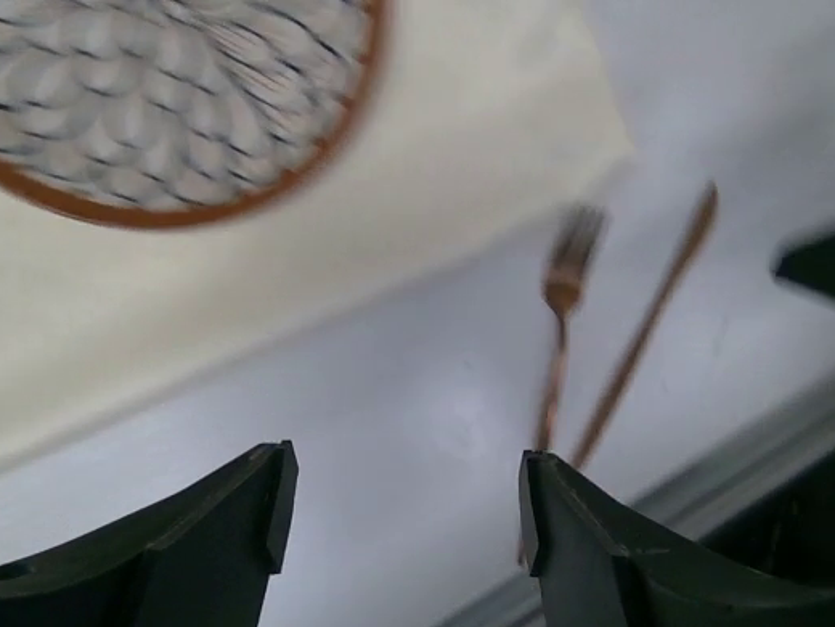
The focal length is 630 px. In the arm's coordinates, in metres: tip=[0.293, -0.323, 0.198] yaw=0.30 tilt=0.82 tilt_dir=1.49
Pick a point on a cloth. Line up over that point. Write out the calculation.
Cloth: pixel (55, 322)
Going straight down, the gripper lands at: (284, 376)
Gap right in the image ≈ -0.101 m
Gap up in the image ≈ 0.029 m
Image right, in the arm's axes = (cos(yaw), sin(yaw)) = (cos(0.30), sin(0.30)) = (0.955, 0.296)
Image up, in the arm's axes = (-sin(yaw), cos(yaw)) = (-0.296, 0.955)
Move = gap right · image right + gap up · image up = -0.101 · (0.955, 0.296) + 0.029 · (-0.296, 0.955) = (-0.105, -0.002) m
New position = tip + move = (0.293, -0.323) + (-0.105, -0.002) = (0.188, -0.325) m
Length of the move = √((-0.105)² + (-0.002)²) = 0.105 m
Lined up before moving (within 0.02 m)? 0.105 ≥ 0.02, so no
